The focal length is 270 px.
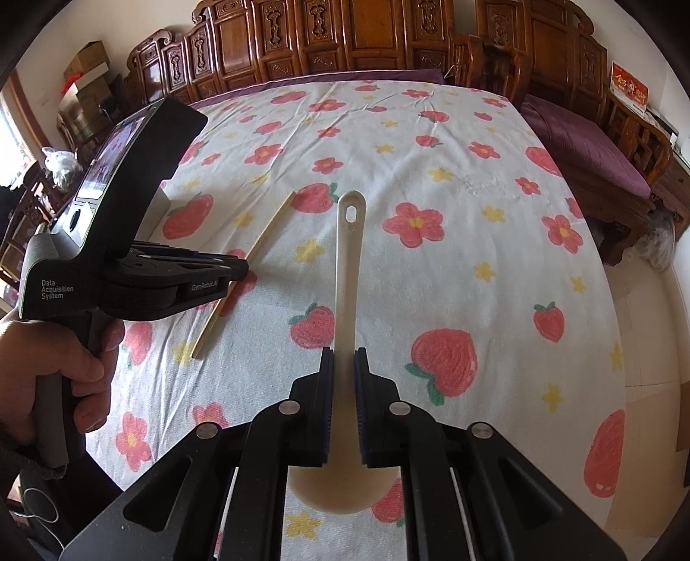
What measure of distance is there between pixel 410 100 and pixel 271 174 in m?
0.307

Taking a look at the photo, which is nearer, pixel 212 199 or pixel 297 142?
pixel 212 199

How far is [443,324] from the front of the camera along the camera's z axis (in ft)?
0.594

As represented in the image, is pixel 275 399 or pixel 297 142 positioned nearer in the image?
pixel 275 399

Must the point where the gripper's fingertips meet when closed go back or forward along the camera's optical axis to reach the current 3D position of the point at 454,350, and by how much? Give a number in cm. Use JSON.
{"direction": "forward", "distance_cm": 4.2}

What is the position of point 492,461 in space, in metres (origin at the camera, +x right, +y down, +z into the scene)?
(0.040, 0.046, 0.052)

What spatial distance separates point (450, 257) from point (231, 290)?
0.620 ft

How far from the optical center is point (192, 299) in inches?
4.70

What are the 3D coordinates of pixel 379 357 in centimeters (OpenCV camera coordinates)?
(2.5, 4.5, 17.6)

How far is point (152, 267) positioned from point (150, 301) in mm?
17

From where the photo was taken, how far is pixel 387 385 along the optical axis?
97mm

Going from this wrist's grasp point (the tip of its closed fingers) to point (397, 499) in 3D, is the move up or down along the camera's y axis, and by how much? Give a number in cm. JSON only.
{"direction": "down", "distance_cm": 9.4}

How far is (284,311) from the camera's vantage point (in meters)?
0.202

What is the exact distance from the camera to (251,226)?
0.255 metres

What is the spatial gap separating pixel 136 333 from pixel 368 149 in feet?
1.126

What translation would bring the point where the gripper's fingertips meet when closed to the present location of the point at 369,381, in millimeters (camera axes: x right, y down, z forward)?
(9, -2, -32)

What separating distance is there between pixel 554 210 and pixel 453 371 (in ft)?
0.758

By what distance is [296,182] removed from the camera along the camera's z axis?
28.2cm

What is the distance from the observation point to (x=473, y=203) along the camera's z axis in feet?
0.777

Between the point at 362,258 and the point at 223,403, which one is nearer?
the point at 223,403

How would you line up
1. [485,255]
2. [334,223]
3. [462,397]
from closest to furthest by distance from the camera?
[462,397] < [485,255] < [334,223]

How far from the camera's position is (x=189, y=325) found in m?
0.207

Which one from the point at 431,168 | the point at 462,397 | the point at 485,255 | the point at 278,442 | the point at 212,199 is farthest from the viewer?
the point at 212,199

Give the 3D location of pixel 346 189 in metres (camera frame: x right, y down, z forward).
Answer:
(0.004, -0.106, 0.264)

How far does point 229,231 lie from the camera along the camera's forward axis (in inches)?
10.13

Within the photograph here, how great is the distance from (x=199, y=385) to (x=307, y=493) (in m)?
0.133

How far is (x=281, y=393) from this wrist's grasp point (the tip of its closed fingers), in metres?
0.069
